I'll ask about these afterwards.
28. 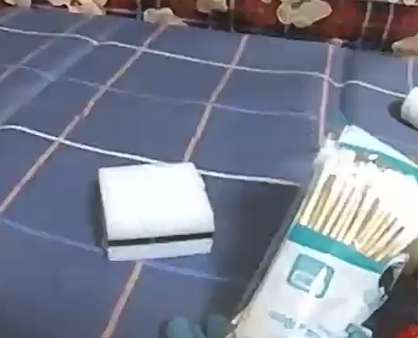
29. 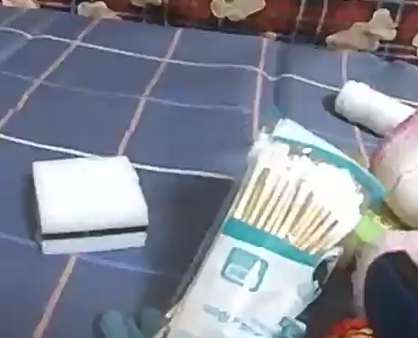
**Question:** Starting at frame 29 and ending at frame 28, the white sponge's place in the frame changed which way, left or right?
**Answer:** right

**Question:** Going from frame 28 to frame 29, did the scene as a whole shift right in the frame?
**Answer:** no

